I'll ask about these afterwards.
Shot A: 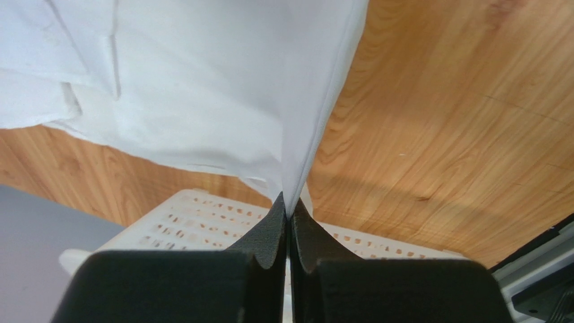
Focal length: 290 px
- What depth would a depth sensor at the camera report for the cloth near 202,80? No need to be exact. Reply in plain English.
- That's 20 centimetres.
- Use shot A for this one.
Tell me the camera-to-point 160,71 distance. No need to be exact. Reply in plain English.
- Somewhere near 20 centimetres.
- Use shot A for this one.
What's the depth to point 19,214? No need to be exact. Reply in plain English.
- 46 centimetres from the camera.
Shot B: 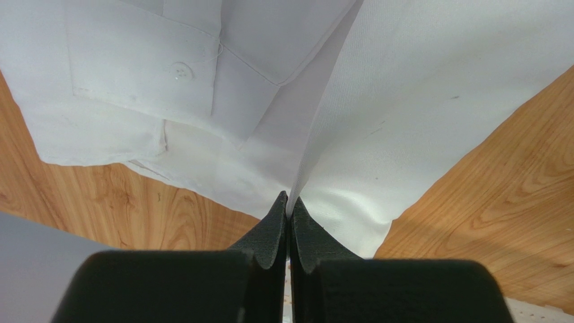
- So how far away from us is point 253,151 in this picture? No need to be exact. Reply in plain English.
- The depth is 19 centimetres.
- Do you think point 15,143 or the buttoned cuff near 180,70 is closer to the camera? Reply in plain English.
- The closer one is the buttoned cuff near 180,70.
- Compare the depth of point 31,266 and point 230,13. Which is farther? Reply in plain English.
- Point 31,266 sits farther back.
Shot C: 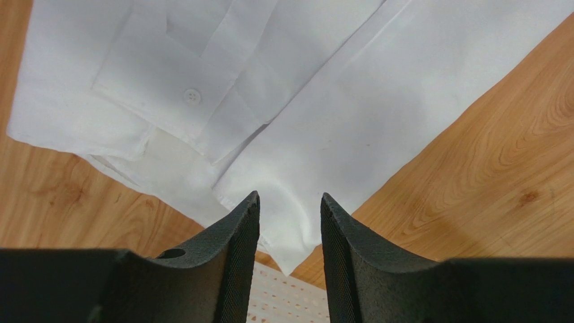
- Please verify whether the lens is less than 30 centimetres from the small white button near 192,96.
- Yep
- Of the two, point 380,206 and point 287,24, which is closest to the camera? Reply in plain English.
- Point 287,24, I think.
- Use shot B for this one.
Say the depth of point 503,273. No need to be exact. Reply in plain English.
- It's roughly 23 centimetres from the lens.
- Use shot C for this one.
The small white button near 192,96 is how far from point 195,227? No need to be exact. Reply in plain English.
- Somewhere around 12 centimetres.
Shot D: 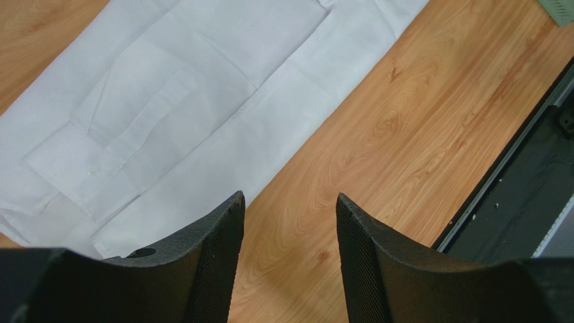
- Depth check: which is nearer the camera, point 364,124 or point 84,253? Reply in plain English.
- Point 84,253 is closest.
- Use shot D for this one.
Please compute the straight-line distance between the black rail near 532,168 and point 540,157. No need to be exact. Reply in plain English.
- The distance is about 2 centimetres.
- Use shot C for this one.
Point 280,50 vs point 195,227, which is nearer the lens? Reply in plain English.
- The nearer one is point 280,50.
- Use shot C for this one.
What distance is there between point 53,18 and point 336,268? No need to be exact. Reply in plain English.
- About 23 centimetres apart.
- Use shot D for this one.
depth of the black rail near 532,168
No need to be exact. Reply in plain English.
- 44 centimetres or so.
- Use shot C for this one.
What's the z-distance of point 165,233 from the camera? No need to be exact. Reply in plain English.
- 27 centimetres, roughly.
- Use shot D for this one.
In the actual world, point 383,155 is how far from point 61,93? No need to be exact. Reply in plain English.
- I get 39 centimetres.
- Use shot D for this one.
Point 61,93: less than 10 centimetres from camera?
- Nope
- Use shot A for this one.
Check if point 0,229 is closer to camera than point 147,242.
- Nope
